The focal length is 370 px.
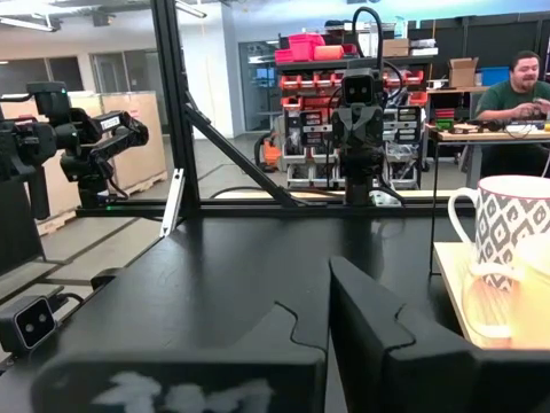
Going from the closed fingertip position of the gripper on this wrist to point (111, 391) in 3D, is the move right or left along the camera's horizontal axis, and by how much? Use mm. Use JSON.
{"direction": "left", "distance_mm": 31}

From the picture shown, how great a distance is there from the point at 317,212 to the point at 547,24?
12.560 ft

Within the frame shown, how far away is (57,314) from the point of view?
47.5cm

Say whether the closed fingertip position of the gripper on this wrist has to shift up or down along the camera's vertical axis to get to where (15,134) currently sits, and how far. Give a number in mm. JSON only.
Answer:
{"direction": "up", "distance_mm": 125}

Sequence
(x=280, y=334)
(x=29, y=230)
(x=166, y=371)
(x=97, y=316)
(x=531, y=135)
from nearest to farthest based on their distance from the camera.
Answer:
(x=166, y=371) → (x=280, y=334) → (x=97, y=316) → (x=531, y=135) → (x=29, y=230)

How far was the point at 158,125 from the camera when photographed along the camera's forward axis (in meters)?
3.754

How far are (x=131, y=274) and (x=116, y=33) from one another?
453.9 centimetres

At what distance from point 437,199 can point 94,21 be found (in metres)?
4.697

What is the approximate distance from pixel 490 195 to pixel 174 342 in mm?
355

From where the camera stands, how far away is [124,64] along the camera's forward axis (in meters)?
4.357

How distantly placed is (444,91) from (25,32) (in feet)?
14.610

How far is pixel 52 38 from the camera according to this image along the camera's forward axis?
4.273 meters

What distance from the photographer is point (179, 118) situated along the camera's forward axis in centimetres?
72.5

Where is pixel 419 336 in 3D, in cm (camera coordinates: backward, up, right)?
(-6.1, -2.2, 2.4)

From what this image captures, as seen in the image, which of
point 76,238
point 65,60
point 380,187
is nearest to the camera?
point 380,187

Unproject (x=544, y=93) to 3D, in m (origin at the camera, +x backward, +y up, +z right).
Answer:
(-2.158, 0.677, 1.616)

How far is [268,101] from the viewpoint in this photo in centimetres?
460.8

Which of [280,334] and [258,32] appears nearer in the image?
[280,334]

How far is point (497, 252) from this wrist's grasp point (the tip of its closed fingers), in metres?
0.318

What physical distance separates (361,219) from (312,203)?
0.108 meters

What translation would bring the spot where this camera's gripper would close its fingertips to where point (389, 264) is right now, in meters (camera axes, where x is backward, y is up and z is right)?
(-0.422, -0.064, 0.149)

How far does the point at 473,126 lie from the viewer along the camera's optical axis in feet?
6.945

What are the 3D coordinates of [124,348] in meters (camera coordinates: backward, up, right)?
(-0.402, -0.151, -0.160)

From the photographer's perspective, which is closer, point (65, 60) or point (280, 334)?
point (280, 334)

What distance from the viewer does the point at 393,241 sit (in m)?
0.596

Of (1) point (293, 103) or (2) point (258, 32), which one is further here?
(2) point (258, 32)

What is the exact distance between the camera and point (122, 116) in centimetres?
81.9
